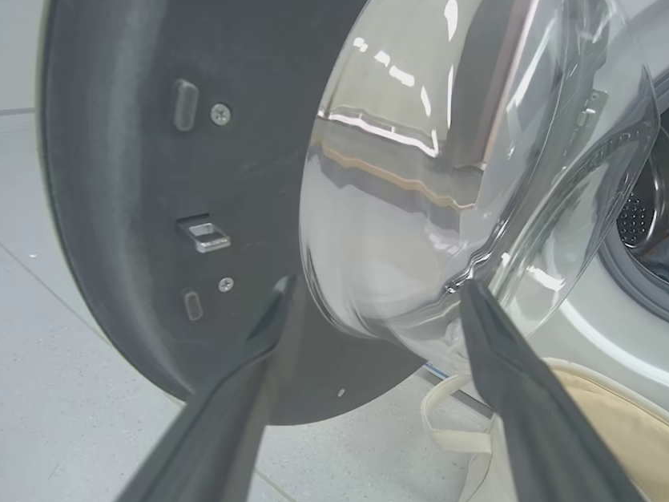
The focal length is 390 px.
Estimate the distance between the camera and pixel 93,163.
[1] 7.7 centimetres
[2] 13.4 centimetres
[3] 23.1 centimetres
[2]

From this vantage point, how far off is pixel 394,402?
[1] 67.9 centimetres
[2] 44.6 centimetres
[1]

Pixel 48,319 is how far from the camera?
[1] 82.6 centimetres
[2] 48.7 centimetres
[3] 17.0 centimetres
[4] 28.8 centimetres
[1]

What's the depth of pixel 421,483 in this frame?
[1] 56.6 centimetres
[2] 28.9 centimetres
[3] 110.9 centimetres
[4] 217.3 centimetres
[1]

How much distance separates the camera from pixel 485,18?
[1] 4.4 centimetres
[2] 31.4 centimetres
[3] 16.3 centimetres
[4] 8.4 centimetres
[3]

What's the camera's distance to pixel 357,275?
[1] 12.1 centimetres
[2] 38.9 centimetres
[3] 21.7 centimetres
[4] 6.8 centimetres
[3]

I need the actual distance from pixel 485,18 to pixel 357,275, not the on-screen one.
[1] 9.1 centimetres
[2] 13.9 centimetres
[2]

How far away from the viewer does pixel 300,237 sit?
[1] 20.0 centimetres
[2] 28.5 centimetres
[3] 40.5 centimetres
[4] 57.5 centimetres
[1]

